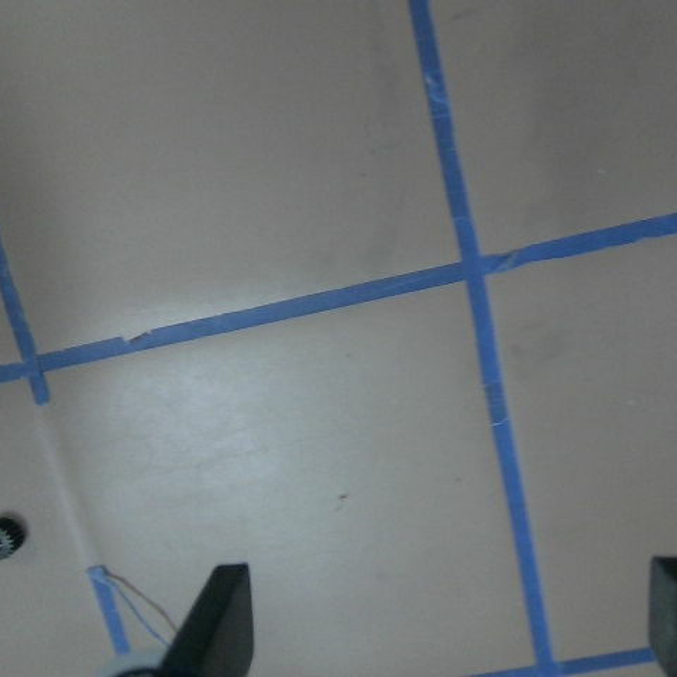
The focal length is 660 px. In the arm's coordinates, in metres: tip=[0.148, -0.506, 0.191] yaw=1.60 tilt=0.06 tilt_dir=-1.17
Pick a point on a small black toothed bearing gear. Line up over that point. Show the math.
Small black toothed bearing gear: pixel (2, 536)
Spot straight below the gripper: (440, 397)
Gap right in the picture ≈ -0.251 m
Gap up in the picture ≈ -0.079 m
Picture right, in the arm's axes = (cos(yaw), sin(yaw)) = (cos(1.60), sin(1.60)) = (-0.029, 1.000)
Picture up, in the arm's axes = (-sin(yaw), cos(yaw)) = (-1.000, -0.029)
Move = gap right × picture right + gap up × picture up = -0.251 × (-0.029, 1.000) + (-0.079) × (-1.000, -0.029) = (0.086, -0.249) m
New position = tip + move = (0.148, -0.506) + (0.086, -0.249) = (0.234, -0.755) m
Distance to move = √(0.086² + (-0.249)²) = 0.263 m
Already lined up (within 0.02 m)? 0.263 ≥ 0.02, so no
